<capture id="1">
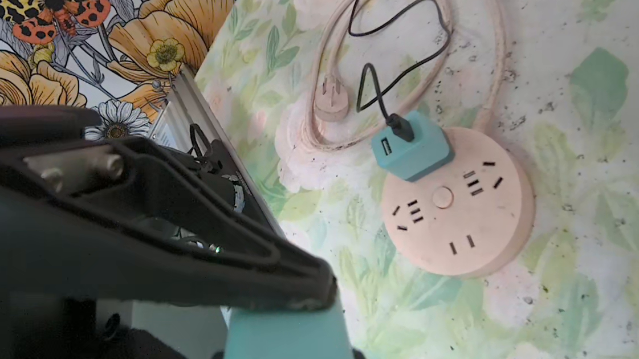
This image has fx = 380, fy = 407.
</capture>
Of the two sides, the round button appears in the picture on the right.
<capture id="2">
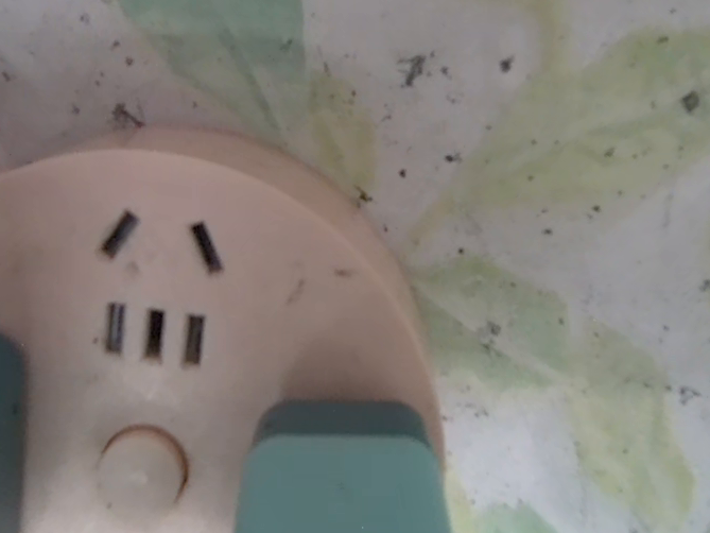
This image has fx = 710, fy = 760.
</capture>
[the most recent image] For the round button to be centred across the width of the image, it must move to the right.
